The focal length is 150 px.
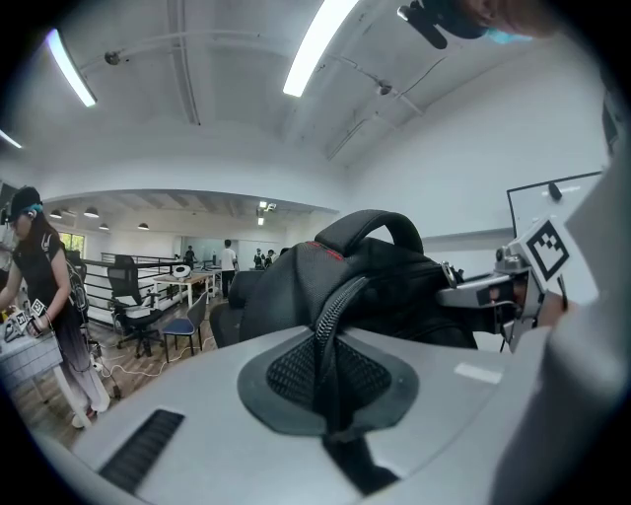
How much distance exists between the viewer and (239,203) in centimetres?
464.6

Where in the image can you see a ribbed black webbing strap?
[371,223]

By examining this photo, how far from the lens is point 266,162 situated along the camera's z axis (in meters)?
2.16

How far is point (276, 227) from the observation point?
5512 mm

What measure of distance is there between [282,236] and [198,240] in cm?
319.8

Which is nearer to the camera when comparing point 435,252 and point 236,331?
point 236,331

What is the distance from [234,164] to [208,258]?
423.6 cm

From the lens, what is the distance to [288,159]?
230.1 centimetres

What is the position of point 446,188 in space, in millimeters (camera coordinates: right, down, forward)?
(1276, -625, 1147)

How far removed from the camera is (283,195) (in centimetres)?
226.7

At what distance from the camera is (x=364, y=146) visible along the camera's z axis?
7.065ft

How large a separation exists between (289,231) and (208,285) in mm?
3376

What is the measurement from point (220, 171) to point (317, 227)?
2644 mm

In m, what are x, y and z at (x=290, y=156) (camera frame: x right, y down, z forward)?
(-0.484, -1.659, 2.313)

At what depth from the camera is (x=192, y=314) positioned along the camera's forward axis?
115.8cm

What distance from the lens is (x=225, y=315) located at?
0.58 m

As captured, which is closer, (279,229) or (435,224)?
(435,224)

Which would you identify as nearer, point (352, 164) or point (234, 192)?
point (234, 192)
